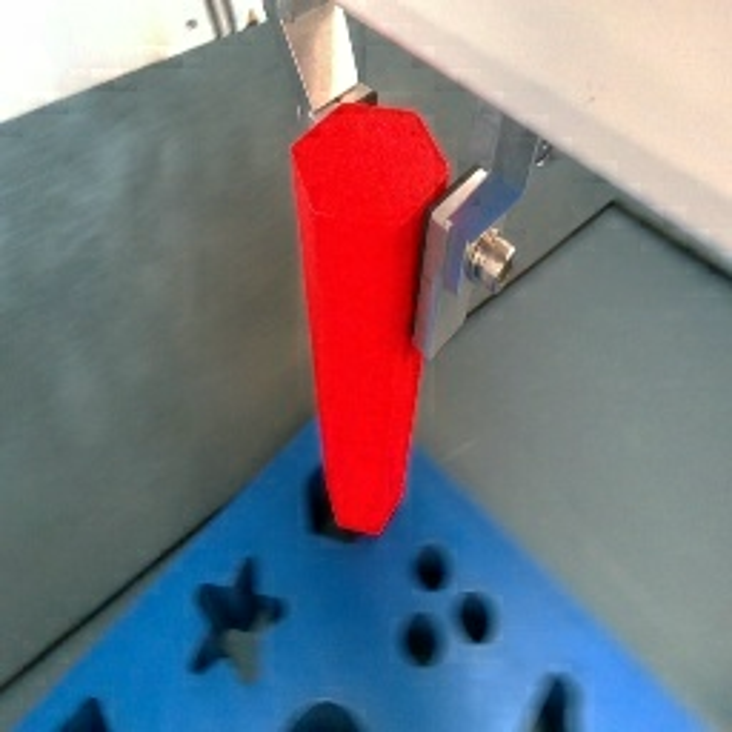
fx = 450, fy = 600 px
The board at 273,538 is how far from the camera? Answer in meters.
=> About 0.233 meters.
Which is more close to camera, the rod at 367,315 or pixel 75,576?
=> The rod at 367,315.
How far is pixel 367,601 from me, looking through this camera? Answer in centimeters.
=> About 21.4 centimeters.
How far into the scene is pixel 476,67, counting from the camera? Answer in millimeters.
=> About 81 millimeters.
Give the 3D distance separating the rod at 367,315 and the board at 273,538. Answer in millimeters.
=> About 136 millimeters.
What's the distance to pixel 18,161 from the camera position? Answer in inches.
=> About 9.6 inches.
